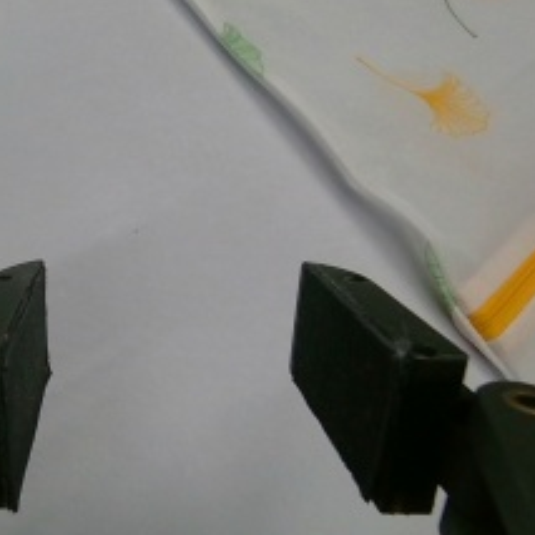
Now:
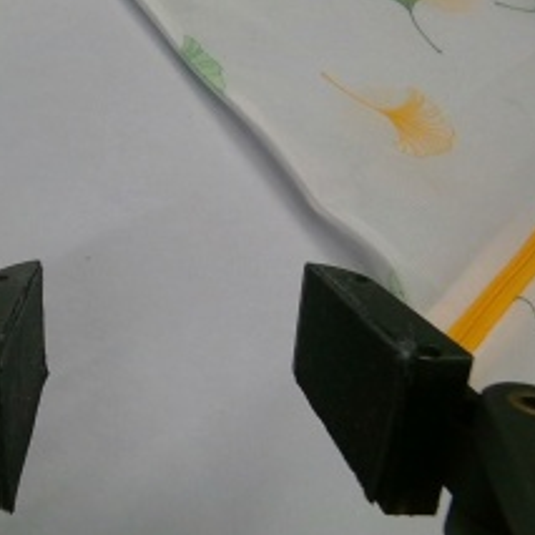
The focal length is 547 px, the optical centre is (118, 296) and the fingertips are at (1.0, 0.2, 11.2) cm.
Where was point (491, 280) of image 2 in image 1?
[527, 256]
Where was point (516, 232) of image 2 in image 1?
out of view
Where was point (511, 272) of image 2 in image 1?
out of view
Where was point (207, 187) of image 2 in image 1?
[245, 167]
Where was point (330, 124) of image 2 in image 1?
[366, 106]
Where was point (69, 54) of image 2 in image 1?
[112, 42]
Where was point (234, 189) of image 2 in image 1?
[272, 169]
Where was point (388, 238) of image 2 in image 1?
[425, 214]
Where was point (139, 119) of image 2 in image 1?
[180, 103]
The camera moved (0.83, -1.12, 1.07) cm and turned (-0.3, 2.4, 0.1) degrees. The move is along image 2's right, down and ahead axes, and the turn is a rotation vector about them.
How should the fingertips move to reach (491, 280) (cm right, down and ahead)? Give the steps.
Match in image 1: (527, 256)
Lens distortion: small
With the camera's turn undone = (527, 256) rotated by (0.3, -2.4, -0.1) degrees = (492, 254)
Disparity in y = 254 - 280 = -26 px
Pixels from centre = 254 - 296 = -42 px
Depth = (focal length × move down - pixels from centre × move ahead) / disparity = (547 × (-1.12) - (-42) × 1.07) / (-26) = (-612.64 - (-44.94)) / (-26) = -567.7 / (-26) = 21.8 cm
Right of the camera = (x - centre x) × depth / focal length = (491 - 118) × 21.8 / 547 = 14.9 cm
Down from the camera = (y - centre y) × depth / focal length = (280 - 296) × 21.8 / 547 = -0.6 cm
Offset = (right, down, depth) - fingertips = (14.9, -0.6, 21.8) - (1.0, 0.2, 11.2) = (13.9, -0.8, 10.6) cm
Would closing now pinch that exact spot? no
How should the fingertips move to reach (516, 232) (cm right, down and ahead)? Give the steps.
Match in image 1: out of view, so can't triangulate
Depth ≈ 23.3 cm
Right of the camera ≈ 17.1 cm
Down from the camera ≈ -2.8 cm
Offset = (right, down, depth) - fingertips = (17.1, -2.8, 23.3) - (1.0, 0.2, 11.2) = (16.1, -3.0, 12.1) cm
Would closing now pinch that exact spot? no
